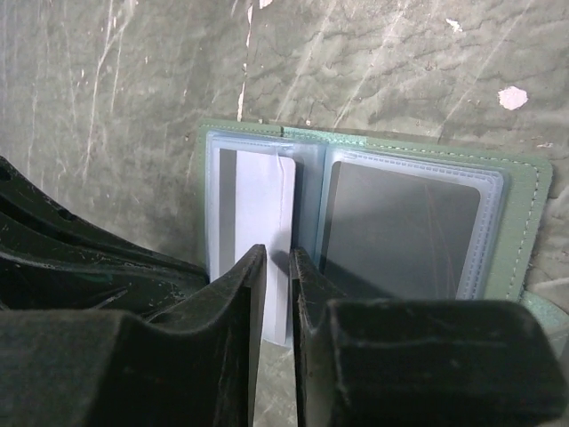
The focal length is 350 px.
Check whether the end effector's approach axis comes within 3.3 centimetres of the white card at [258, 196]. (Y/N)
Y.

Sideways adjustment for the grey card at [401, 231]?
Right: 4.2 centimetres.

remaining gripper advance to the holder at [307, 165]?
2.5 centimetres.

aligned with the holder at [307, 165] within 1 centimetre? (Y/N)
N.

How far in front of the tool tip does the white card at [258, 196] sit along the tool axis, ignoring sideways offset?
2.3 centimetres.

